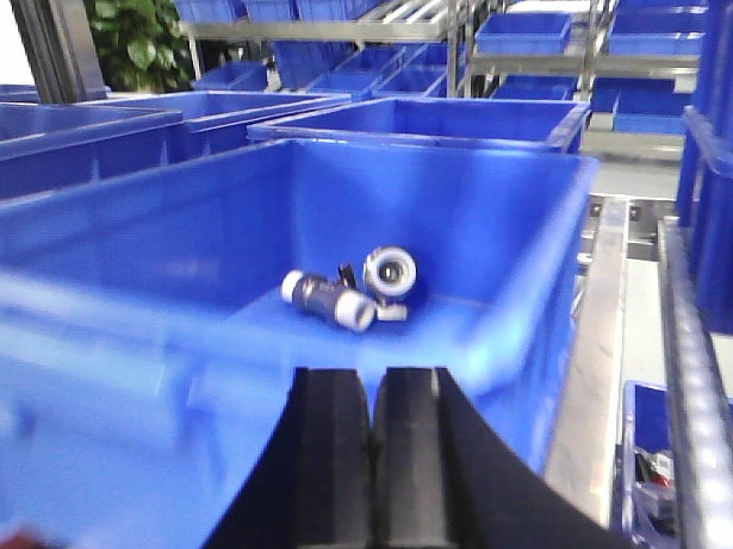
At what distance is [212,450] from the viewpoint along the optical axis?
0.752 feet

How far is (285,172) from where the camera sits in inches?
24.45

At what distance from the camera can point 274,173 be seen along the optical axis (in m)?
0.605

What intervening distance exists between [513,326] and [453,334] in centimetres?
35.3

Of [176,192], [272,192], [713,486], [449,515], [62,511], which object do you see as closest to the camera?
[449,515]

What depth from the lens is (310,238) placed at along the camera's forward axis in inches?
25.39

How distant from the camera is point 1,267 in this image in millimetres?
351

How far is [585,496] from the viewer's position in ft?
1.073

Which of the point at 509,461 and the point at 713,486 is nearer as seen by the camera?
the point at 509,461

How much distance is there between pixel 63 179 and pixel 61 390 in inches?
15.50

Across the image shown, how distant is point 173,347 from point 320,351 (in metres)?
0.057

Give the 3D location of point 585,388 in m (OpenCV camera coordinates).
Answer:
(0.156, 0.081, 0.422)

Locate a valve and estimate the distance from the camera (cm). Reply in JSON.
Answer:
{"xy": [345, 292], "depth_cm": 54.7}

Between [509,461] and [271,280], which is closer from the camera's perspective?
[509,461]

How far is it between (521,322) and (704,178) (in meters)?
0.490

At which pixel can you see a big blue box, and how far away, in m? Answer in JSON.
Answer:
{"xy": [134, 379], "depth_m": 0.220}

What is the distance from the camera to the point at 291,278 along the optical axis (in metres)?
0.581

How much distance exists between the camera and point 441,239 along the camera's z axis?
0.586 metres

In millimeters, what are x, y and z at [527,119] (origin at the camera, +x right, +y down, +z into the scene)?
(269, -260, 974)
